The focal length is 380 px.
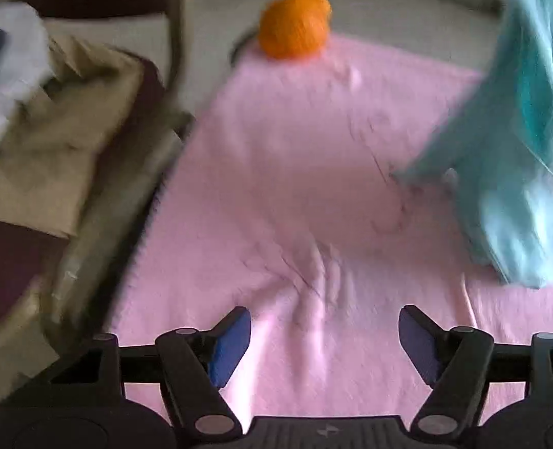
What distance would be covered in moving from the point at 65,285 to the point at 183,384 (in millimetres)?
262

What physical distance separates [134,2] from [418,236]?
43.7 cm

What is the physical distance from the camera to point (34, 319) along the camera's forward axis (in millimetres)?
277

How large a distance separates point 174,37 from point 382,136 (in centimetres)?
28.1

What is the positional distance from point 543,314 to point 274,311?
24.4 centimetres

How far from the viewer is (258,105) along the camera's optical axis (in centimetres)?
43.4

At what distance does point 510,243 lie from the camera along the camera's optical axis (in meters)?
0.27

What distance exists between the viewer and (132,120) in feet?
1.21

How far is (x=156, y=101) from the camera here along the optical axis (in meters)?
0.41

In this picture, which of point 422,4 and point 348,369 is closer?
point 348,369

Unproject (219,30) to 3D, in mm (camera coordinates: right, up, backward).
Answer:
(-249, 773, -1378)

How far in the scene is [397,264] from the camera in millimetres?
311

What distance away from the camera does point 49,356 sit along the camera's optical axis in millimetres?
267

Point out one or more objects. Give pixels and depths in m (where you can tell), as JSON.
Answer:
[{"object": "pink blanket", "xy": [305, 180], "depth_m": 0.364}, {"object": "hanging light blue cloth", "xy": [546, 93]}]

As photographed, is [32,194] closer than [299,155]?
Yes

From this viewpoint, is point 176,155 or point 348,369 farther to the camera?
point 176,155

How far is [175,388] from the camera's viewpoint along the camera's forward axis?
0.244 feet

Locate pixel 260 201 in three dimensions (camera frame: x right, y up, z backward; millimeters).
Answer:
(-15, 21, -347)
